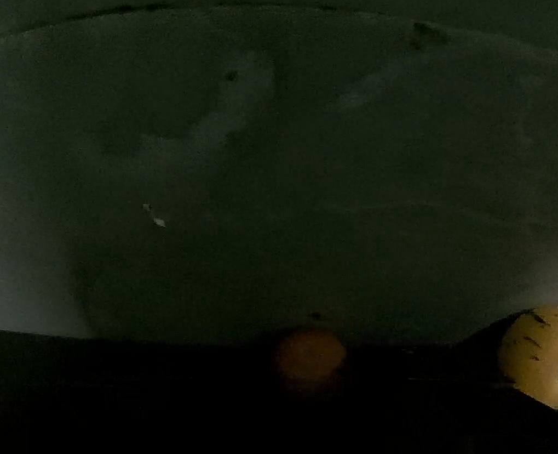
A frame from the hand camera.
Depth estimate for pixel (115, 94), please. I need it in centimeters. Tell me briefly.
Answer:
In camera coordinates, pixel (115, 94) has a depth of 8.1 cm.
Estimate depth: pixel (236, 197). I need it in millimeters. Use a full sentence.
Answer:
The estimated depth of pixel (236, 197) from the camera is 105 mm.
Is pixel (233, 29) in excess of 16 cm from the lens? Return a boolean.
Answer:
False
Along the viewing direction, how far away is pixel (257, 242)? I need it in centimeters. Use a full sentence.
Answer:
From where the picture was taken, pixel (257, 242) is about 11.8 cm away.
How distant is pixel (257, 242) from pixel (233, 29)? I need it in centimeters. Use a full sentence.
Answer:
A string stretched from pixel (233, 29) to pixel (257, 242) would measure 6.3 cm.
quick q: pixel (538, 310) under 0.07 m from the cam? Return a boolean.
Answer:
False
